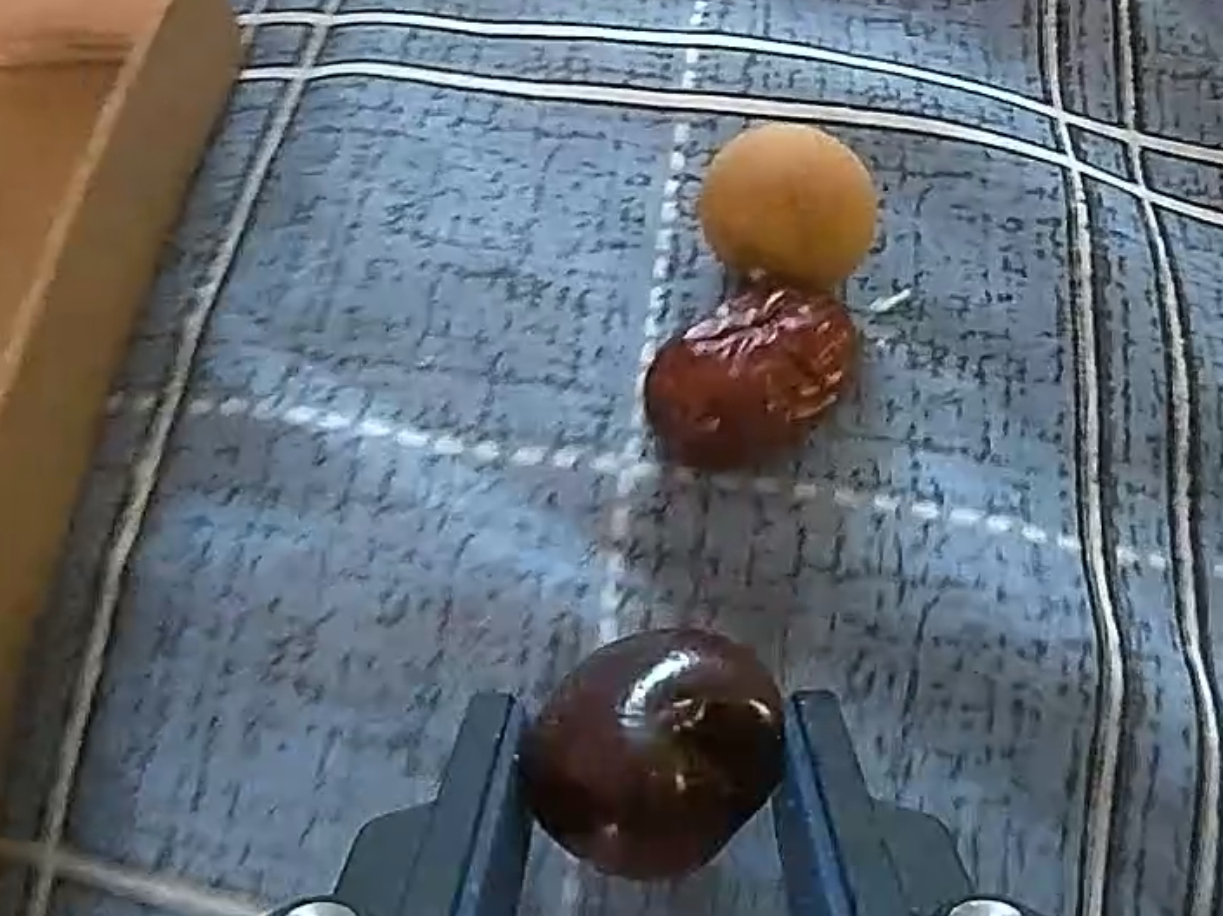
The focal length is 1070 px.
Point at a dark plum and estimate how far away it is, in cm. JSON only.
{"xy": [658, 788], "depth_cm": 10.5}
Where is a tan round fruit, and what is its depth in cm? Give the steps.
Location: (790, 202)
Opposite edges: (701, 187), (876, 222)
Size in the image = √((876 - 701)² + (222 - 187)²) = 178 px
Real size ≈ 2.6 cm
Distance from the camera = focal length × real size / size in the image = 1070 × 2.6 / 178 = 15.6 cm
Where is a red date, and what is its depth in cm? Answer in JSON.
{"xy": [752, 394], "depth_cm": 14.1}
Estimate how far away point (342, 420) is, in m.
0.151
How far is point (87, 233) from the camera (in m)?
0.130
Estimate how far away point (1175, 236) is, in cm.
17.1
